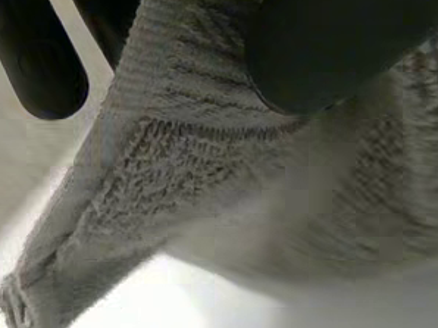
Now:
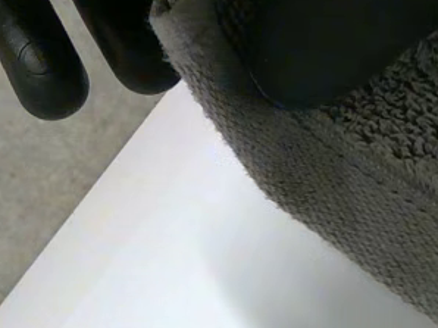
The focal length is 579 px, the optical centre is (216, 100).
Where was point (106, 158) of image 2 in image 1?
[60, 158]
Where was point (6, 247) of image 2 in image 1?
out of view
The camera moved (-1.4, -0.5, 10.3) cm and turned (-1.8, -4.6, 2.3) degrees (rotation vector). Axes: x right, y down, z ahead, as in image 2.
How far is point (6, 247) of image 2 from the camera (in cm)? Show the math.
Same point in image 1: out of view, so can't triangulate
Depth by eye ≈ 54.4 cm
